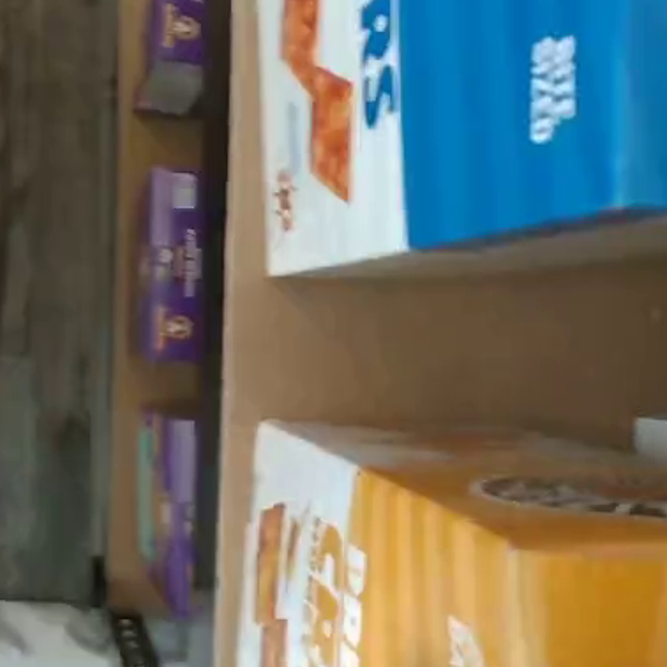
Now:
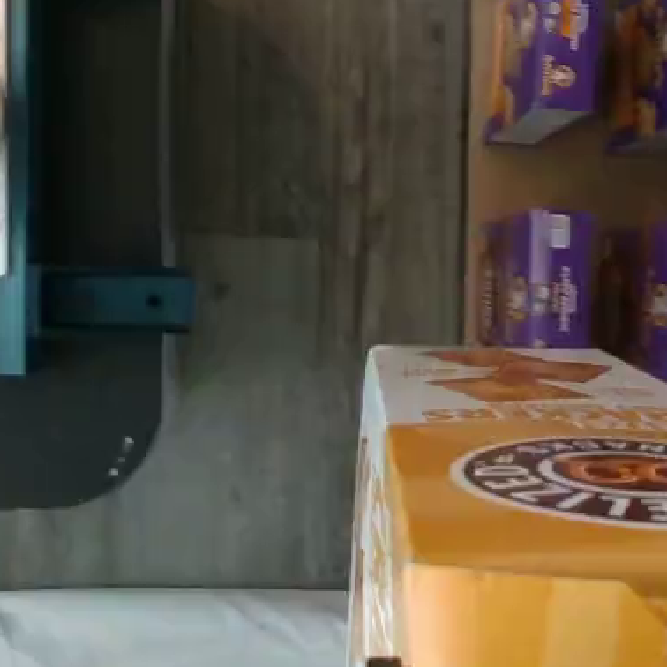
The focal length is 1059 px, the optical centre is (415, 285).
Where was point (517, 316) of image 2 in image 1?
[145, 285]
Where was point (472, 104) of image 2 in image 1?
[121, 71]
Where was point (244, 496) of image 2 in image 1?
out of view
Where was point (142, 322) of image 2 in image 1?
out of view
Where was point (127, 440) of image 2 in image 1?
out of view
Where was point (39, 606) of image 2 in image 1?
out of view
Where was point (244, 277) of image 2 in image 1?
out of view
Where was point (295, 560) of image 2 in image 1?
out of view
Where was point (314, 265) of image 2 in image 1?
out of view
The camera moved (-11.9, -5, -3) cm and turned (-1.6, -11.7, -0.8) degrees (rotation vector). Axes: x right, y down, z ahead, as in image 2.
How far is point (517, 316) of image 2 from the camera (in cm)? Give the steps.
Same point in image 1: (145, 285)
Lens distortion: small
With the camera's turn undone = (145, 285) rotated by (1.6, 11.7, 0.8) degrees = (367, 254)
Disparity in x = 367 - 517 = -150 px
Pixels from centre = 367 - 415 = -48 px
Depth = (focal length * move right - pixels from centre * move ahead) / disparity = (1059 * (-11.9) - (-48) * (-3)) / (-150) = (-12602.1 - 144) / (-150) = -12746.1 / (-150) = 85.0 cm
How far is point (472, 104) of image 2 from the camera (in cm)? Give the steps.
Same point in image 1: (121, 71)
Lens distortion: small
With the camera's turn undone = (121, 71) rotated by (1.6, 11.7, 0.8) degrees = (346, 45)
Disparity in x = 346 - 472 = -126 px
Pixels from centre = 346 - 415 = -69 px
Depth = (focal length * move right - pixels from centre * move ahead) / disparity = (1059 * (-11.9) - (-69) * (-3)) / (-126) = (-12602.1 - 207) / (-126) = -12809.1 / (-126) = 101.7 cm
